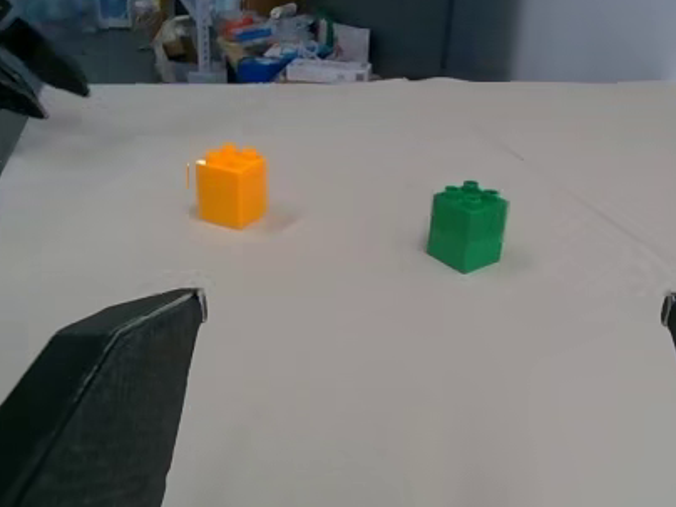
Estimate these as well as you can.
> what depth is the point at 72,384 at
[metres] Just the number.
0.067
> Please compute the straight-line distance between the point at 596,280 and the point at 394,248. [metres] Just the number.
0.118
> how far between the point at 427,290 and the point at 332,502
[metres] Just the number.
0.153
> Range to the point at 394,248 in metres? Just the number.
0.392
> What distance is the point at 71,385 from the camera at in metres? Just the number.
0.067
> What depth does the camera see the point at 332,502 at in metres? Just the number.
0.216
> How far is the point at 596,280 from where the picture was taken in metres? Just the number.
0.364
